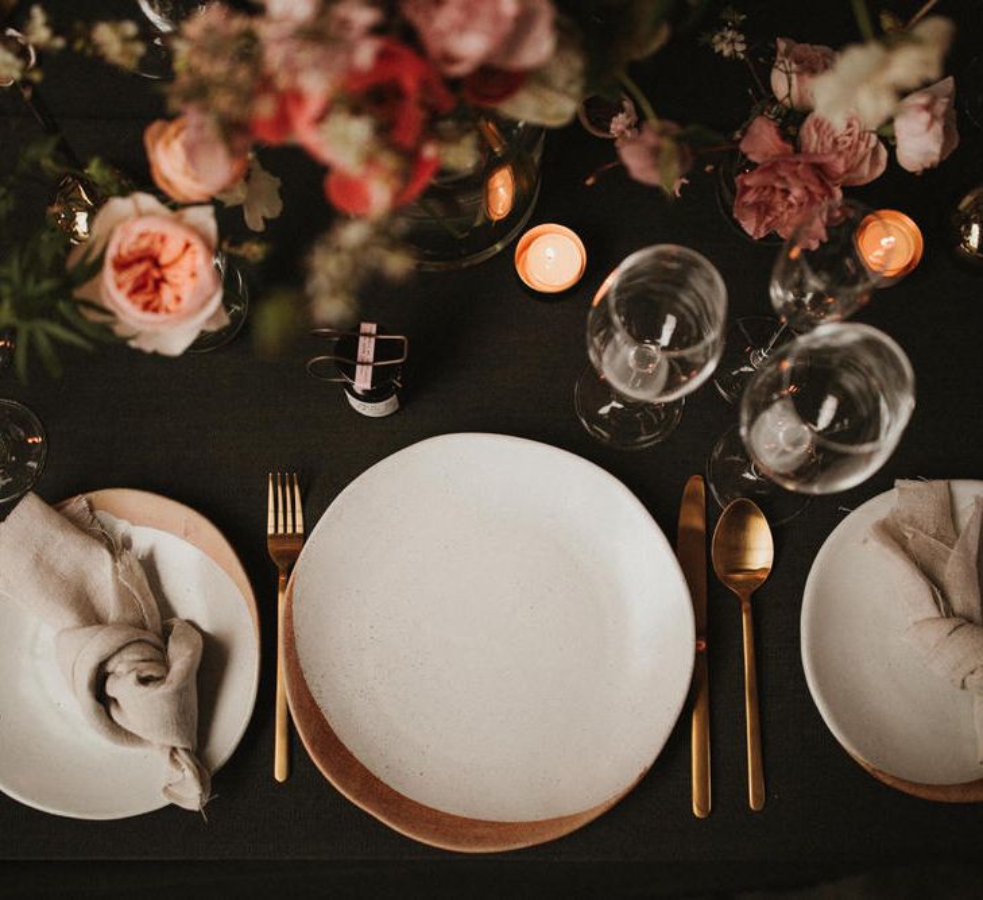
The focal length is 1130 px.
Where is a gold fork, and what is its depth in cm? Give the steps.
Pixel: (282, 559)
Endpoints: (279, 780), (285, 475)
Size in the image = sqrt((285 - 279)^2 + (780 - 475)^2) = 305 px
Actual size: about 20.1 cm
Distance from the camera = focal length * actual size / size in the image = 1130 * 20.1 / 305 = 74.5 cm
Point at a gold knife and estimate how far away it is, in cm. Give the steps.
Pixel: (697, 591)
Endpoints: (695, 475), (703, 818)
Size in the image = sqrt((703 - 695)^2 + (818 - 475)^2) = 343 px
Actual size: about 22.5 cm
Distance from the camera = focal length * actual size / size in the image = 1130 * 22.5 / 343 = 74.1 cm
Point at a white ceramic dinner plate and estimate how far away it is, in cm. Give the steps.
Pixel: (488, 640)
Endpoints: (460, 846), (513, 437)
Size in the image = sqrt((513 - 460)^2 + (846 - 437)^2) = 412 px
Actual size: about 26.6 cm
Distance from the camera = focal length * actual size / size in the image = 1130 * 26.6 / 412 = 73.0 cm
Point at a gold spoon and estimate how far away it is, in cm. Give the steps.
Pixel: (743, 579)
Endpoints: (740, 501), (757, 808)
Size in the image = sqrt((757 - 740)^2 + (808 - 501)^2) = 307 px
Actual size: about 20.2 cm
Distance from the camera = focal length * actual size / size in the image = 1130 * 20.2 / 307 = 74.4 cm
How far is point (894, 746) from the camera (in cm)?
70.8
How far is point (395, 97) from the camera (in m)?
0.534
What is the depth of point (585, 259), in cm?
79.7
